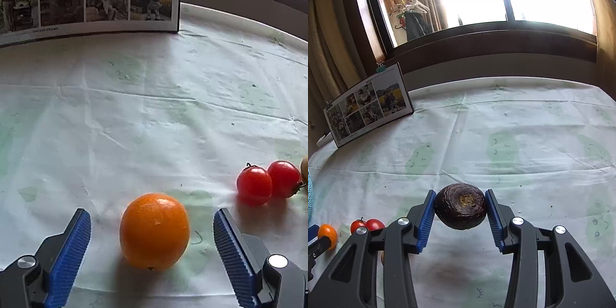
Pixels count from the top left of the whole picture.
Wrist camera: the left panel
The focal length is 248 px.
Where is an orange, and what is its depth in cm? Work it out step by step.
Location: (155, 230)
Edges: (119, 232), (190, 232)
Apparent span = 190 - 119 = 71 px
True span: about 3.5 cm
Distance from the camera = focal length * true span / apparent span = 248 * 3.5 / 71 = 12.2 cm
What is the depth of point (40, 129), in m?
0.186
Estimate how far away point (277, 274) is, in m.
0.067
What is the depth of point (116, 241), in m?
0.137
